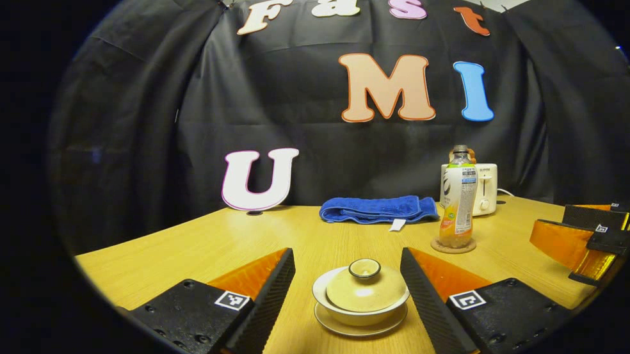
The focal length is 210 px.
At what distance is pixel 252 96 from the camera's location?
81.6cm

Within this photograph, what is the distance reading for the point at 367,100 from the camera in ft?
2.280

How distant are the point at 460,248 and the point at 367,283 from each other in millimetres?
243

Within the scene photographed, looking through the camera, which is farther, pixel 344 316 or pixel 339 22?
pixel 339 22

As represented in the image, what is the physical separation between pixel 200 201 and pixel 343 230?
62.7cm

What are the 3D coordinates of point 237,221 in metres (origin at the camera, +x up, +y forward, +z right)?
(-0.145, 0.542, -0.223)

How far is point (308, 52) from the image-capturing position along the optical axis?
735 mm

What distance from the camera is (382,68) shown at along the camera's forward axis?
2.171ft

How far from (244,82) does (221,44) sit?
0.345m

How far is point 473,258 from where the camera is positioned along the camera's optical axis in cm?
22.4

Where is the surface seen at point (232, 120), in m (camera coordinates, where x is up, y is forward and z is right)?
(0.274, 0.824, -0.375)

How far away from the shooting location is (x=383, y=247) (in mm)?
346

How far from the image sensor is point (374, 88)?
2.218 feet

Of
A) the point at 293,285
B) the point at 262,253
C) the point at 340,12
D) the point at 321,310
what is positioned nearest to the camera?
the point at 321,310

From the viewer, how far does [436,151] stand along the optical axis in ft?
2.162

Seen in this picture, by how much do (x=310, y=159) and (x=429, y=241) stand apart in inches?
21.79

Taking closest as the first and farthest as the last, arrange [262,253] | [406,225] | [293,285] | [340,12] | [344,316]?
[344,316] < [293,285] < [262,253] < [406,225] < [340,12]

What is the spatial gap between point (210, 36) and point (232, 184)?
3.026 ft

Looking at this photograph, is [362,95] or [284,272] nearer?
[284,272]

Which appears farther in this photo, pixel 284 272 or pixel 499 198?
pixel 499 198

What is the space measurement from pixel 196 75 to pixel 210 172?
1.701 ft

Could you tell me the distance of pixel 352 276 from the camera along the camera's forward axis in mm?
144

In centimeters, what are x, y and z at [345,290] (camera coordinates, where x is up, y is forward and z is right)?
(-10.0, 13.5, 1.9)
